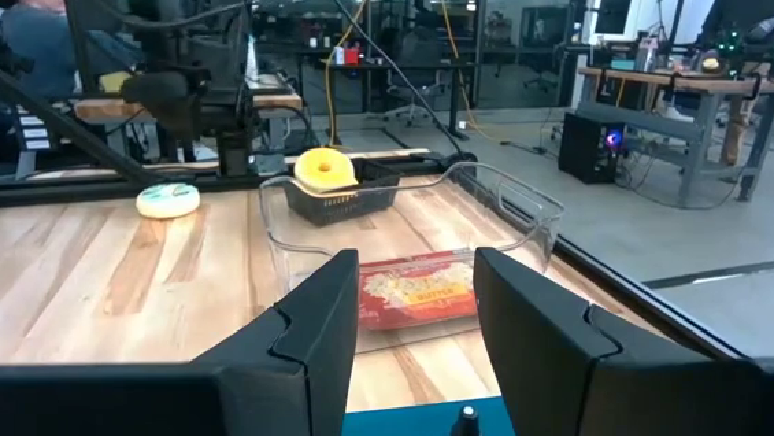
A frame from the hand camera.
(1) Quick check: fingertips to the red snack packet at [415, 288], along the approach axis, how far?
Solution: 26.0 centimetres from the fingertips.
